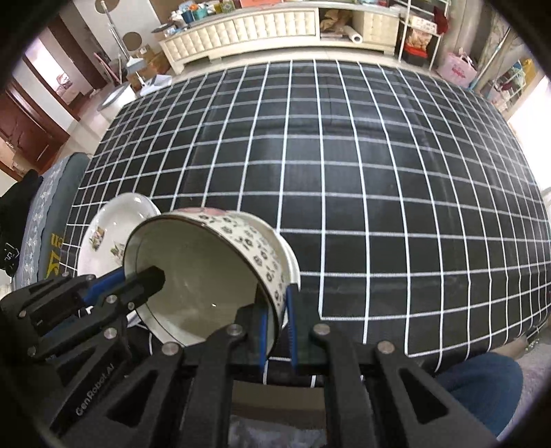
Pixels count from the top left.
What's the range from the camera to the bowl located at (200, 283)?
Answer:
141 millimeters
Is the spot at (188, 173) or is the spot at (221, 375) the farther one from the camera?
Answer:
the spot at (188, 173)
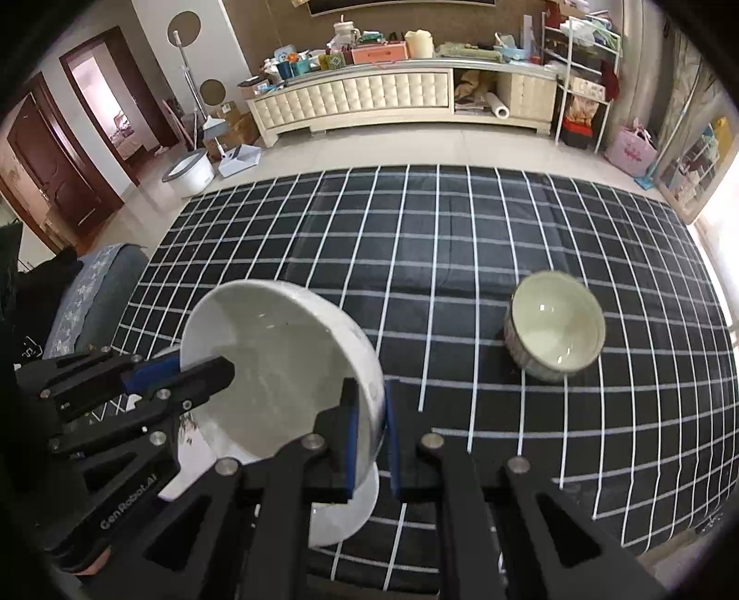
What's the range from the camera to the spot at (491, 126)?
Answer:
1177 millimeters
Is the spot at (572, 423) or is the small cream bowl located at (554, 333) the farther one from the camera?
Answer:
the small cream bowl located at (554, 333)
